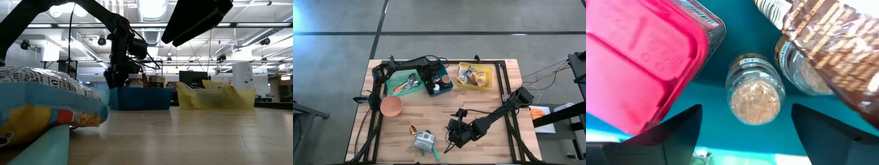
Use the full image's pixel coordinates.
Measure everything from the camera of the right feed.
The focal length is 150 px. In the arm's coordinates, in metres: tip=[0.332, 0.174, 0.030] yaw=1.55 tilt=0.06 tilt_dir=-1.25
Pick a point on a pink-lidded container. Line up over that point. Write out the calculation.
Pink-lidded container: pixel (636, 59)
Spot straight below the gripper: (747, 109)
Error right in the image ≈ -0.045 m
Error up in the image ≈ 0.045 m
Image right, in the arm's axes = (cos(yaw), sin(yaw)) = (cos(1.55), sin(1.55)) = (0.021, 1.000)
Image up, in the arm's axes = (-sin(yaw), cos(yaw)) = (-1.000, 0.021)
Move = error right × image right + error up × image up = -0.045 × (0.021, 1.000) + 0.045 × (-1.000, 0.021) = (-0.046, -0.044) m
New position = tip + move = (0.332, 0.174) + (-0.046, -0.044) = (0.286, 0.130) m
Distance to move = √((-0.046)² + (-0.044)²) = 0.064 m
Lined up before moving (within 0.02 m)? 0.064 ≥ 0.02, so no
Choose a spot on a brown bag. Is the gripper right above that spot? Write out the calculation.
Brown bag: pixel (828, 41)
Spot straight below the gripper: (747, 109)
Error right in the image ≈ 0.034 m
Error up in the image ≈ 0.051 m
Image right, in the arm's axes = (cos(yaw), sin(yaw)) = (cos(1.55), sin(1.55)) = (0.021, 1.000)
Image up, in the arm's axes = (-sin(yaw), cos(yaw)) = (-1.000, 0.021)
Move = error right × image right + error up × image up = 0.034 × (0.021, 1.000) + 0.051 × (-1.000, 0.021) = (-0.050, 0.035) m
New position = tip + move = (0.332, 0.174) + (-0.050, 0.035) = (0.282, 0.209) m
Distance to move = √((-0.050)² + 0.035²) = 0.061 m
Lined up (within 0.02 m)? 0.061 ≥ 0.02, so no
